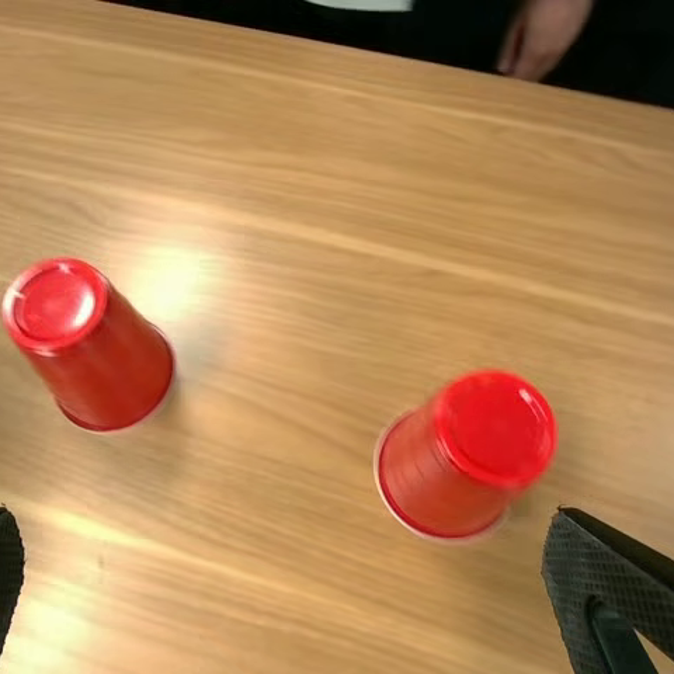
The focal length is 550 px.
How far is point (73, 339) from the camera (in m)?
0.31
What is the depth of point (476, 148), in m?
0.50
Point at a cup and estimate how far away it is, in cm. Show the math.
Location: (103, 361)
Edges: (39, 375), (134, 310)
Apparent size = √((134 − 39)² + (375 − 310)²) = 115 px
Physical size ≈ 7.0 cm
Distance = focal length × physical size ÷ apparent size = 550 × 7.0 ÷ 115 = 33.5 cm
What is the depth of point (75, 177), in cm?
50.2
